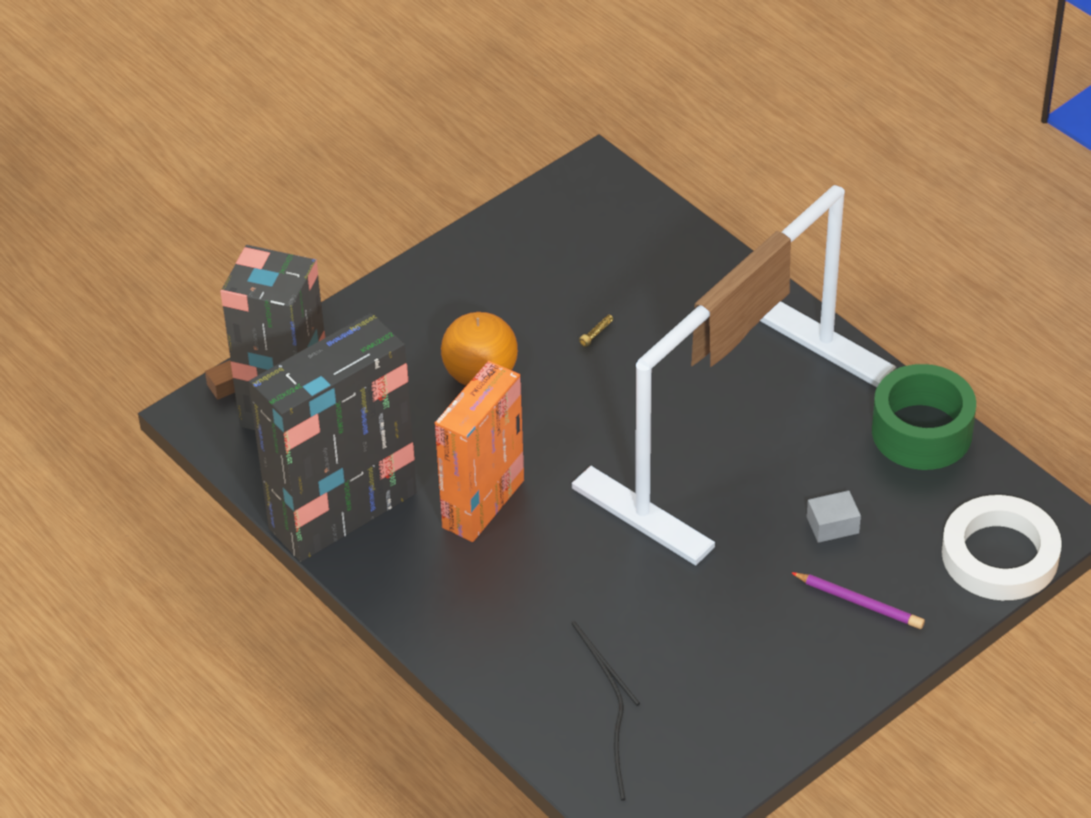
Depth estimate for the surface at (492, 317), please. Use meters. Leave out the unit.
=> 3.04
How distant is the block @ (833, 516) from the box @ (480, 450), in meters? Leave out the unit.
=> 0.36
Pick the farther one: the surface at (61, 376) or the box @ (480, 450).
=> surface at (61, 376)
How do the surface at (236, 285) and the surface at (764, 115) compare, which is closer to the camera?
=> surface at (236, 285)
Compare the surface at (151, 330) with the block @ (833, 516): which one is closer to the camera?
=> block @ (833, 516)
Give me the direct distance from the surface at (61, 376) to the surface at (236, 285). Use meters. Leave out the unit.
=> 1.14
